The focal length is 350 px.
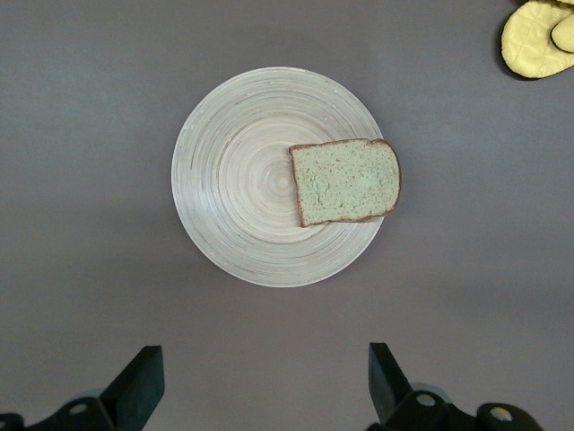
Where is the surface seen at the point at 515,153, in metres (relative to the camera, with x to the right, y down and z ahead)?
(0.326, -0.096, 0.498)

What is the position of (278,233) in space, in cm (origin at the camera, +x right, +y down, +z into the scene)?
(-1.7, 2.2, 52.3)

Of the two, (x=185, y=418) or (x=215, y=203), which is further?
(x=185, y=418)

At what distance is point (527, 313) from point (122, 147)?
0.672 metres

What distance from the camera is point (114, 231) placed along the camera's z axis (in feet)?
1.772

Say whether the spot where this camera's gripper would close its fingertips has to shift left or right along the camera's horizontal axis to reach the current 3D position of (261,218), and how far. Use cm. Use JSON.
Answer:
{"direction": "left", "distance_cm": 3.2}

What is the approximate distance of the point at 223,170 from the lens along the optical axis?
50.7cm

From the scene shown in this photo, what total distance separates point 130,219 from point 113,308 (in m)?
0.151

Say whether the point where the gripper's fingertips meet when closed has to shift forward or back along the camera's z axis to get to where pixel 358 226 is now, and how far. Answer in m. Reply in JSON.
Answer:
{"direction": "forward", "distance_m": 0.329}

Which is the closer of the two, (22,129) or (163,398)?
(22,129)

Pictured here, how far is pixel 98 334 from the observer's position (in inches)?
22.41

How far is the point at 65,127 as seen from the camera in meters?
0.515

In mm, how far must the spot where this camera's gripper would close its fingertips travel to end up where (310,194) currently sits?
342

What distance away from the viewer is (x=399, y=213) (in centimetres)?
52.3

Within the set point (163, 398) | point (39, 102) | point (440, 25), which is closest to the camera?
point (440, 25)

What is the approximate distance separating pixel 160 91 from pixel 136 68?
46 millimetres

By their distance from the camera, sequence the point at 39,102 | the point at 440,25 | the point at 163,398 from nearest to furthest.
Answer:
the point at 440,25
the point at 39,102
the point at 163,398

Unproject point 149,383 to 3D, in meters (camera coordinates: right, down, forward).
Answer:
(-0.056, 0.065, 0.137)

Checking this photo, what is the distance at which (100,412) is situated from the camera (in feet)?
0.336

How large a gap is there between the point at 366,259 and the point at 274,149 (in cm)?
21.7

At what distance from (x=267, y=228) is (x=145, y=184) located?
0.198 metres

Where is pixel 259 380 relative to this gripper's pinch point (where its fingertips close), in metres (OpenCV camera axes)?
(-0.040, 0.204, 0.409)

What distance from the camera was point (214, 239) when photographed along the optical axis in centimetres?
50.9

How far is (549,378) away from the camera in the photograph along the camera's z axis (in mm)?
552

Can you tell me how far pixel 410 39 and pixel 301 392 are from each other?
56.5 centimetres

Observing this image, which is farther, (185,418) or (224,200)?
(185,418)

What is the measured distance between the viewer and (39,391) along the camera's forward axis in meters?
0.590
